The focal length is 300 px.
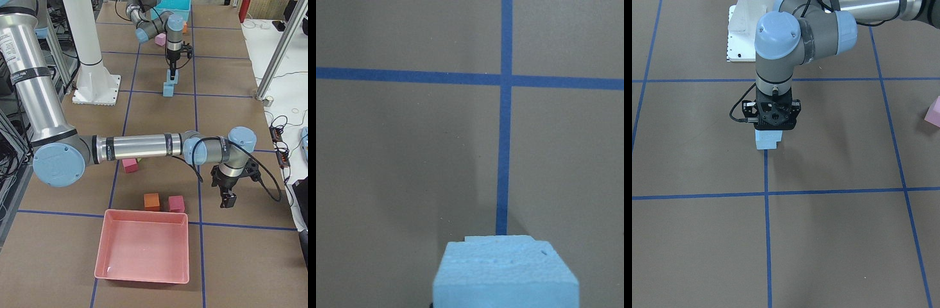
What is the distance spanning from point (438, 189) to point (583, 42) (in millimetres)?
185

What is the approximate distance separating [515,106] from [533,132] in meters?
0.029

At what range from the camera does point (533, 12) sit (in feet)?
0.867

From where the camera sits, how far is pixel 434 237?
0.870 feet

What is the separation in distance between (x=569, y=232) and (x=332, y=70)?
254mm

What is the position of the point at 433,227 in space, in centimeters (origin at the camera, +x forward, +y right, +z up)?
(26.5, -3.2, -6.5)

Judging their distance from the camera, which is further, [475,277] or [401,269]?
[401,269]

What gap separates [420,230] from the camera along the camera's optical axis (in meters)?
0.265

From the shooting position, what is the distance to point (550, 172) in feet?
0.875

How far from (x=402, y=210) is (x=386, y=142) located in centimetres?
6.2

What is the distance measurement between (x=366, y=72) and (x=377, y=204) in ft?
0.380

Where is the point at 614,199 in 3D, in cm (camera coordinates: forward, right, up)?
(26.8, 13.2, -4.1)

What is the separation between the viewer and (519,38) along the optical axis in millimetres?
264

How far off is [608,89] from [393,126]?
0.196 metres

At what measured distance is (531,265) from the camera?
144 mm

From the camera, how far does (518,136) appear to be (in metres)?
0.266

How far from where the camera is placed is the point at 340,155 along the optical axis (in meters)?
0.262

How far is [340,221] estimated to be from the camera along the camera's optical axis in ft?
0.863

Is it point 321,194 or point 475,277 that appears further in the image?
point 321,194

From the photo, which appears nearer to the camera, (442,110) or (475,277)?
(475,277)

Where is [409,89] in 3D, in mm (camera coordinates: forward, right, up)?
(263, -52, 57)
